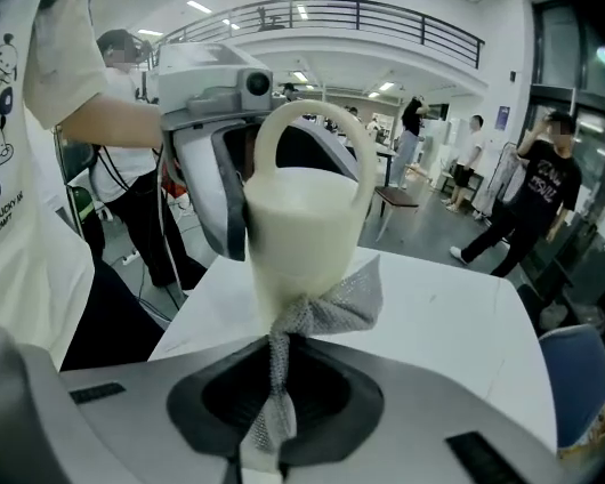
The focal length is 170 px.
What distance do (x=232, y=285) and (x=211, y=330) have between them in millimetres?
75

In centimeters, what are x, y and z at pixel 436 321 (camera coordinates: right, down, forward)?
(22.0, 12.3, 22.8)

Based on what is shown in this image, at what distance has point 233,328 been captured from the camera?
192 millimetres

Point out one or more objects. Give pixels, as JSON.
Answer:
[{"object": "grey cloth", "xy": [327, 306]}]

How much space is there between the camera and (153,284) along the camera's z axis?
1.019 m

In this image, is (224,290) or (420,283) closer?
(224,290)

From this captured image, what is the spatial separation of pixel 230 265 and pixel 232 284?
42mm

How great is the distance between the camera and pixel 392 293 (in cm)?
26.7

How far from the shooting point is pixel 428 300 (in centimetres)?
25.8

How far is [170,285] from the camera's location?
1050 mm

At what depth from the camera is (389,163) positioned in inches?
67.90

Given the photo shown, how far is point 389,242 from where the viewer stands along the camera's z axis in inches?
68.99

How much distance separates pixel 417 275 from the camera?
0.300 m

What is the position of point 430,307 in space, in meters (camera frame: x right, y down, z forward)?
(0.219, 0.106, 0.247)

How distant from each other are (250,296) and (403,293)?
0.251m

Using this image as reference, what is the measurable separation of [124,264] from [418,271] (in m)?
2.033
